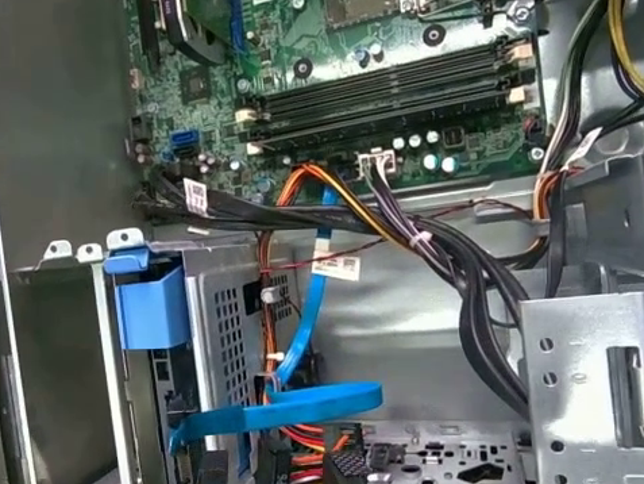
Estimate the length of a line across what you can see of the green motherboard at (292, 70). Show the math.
Physical size ≈ 24.6 cm
Opposite edges: (131, 70), (538, 70)
Size in pixels = 538 - 131 = 407 px
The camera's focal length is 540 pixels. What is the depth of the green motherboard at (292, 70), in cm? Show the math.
Depth = focal length × physical size / size in pixels = 540 × 24.6 / 407 = 32.6 cm
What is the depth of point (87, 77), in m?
0.32
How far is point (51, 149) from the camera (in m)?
0.28
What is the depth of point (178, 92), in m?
0.36
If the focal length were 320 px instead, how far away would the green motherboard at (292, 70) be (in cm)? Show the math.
Depth = focal length × physical size / size in pixels = 320 × 24.6 / 407 = 19.3 cm
